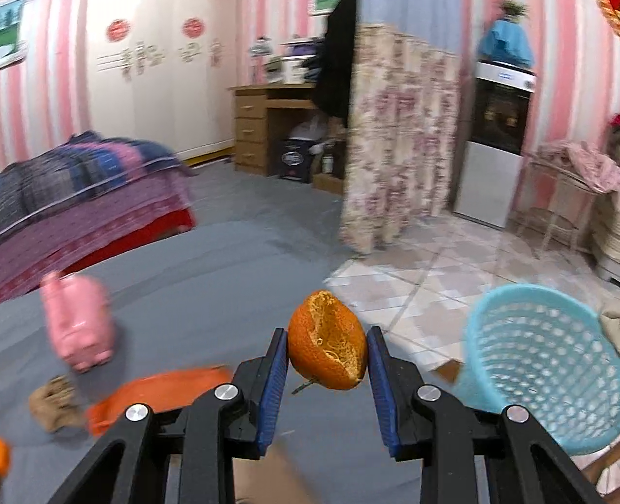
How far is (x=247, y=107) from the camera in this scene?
7.096 ft

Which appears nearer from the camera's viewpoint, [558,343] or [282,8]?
[558,343]

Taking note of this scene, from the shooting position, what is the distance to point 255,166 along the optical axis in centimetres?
238.0

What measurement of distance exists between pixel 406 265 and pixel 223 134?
2404 millimetres

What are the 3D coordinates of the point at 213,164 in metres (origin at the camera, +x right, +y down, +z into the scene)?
(-0.936, -0.847, 2.722)

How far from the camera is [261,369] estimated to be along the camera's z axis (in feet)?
0.287

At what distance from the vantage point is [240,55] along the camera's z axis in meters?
2.595

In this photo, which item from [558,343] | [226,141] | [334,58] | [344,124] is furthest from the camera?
[226,141]

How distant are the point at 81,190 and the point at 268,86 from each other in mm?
1572

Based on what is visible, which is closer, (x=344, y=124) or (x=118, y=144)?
(x=118, y=144)

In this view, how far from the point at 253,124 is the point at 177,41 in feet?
3.886

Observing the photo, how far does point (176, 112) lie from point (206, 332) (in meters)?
2.700

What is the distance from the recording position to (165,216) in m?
1.176

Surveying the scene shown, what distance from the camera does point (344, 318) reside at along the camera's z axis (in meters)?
0.114

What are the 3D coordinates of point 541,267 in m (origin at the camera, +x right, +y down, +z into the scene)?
(1.251, 0.072, 1.278)

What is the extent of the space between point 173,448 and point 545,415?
1.723ft

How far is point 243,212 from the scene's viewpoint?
175.4cm

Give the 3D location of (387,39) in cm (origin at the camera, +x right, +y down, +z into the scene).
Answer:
(25.0, -73.3, 81.4)

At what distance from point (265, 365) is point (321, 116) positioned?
84.32 inches

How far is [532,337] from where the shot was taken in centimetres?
34.8

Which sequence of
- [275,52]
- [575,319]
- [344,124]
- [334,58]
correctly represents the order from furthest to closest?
[275,52] > [344,124] > [334,58] > [575,319]

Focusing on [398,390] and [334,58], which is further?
[334,58]

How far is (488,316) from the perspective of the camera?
0.326 metres
